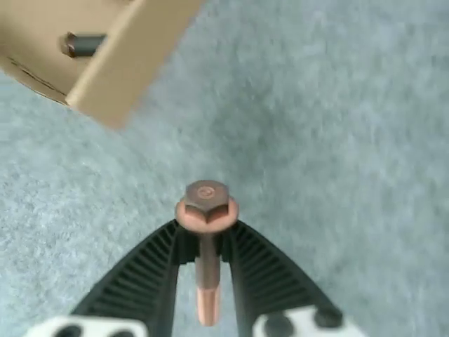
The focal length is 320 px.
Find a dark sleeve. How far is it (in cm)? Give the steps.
Position in the image: (83, 45)
Edge pixels: (82, 56), (83, 34)
Apparent size = sqrt((83 - 82)**2 + (56 - 34)**2) = 22 px
Actual size ~ 1.8 cm
Depth = focal length * actual size / apparent size = 320 * 1.8 / 22 = 26.2 cm
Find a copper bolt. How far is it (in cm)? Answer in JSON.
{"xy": [206, 210], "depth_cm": 11.2}
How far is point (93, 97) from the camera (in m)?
0.218
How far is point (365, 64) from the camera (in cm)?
24.7
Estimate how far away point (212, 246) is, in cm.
11.7
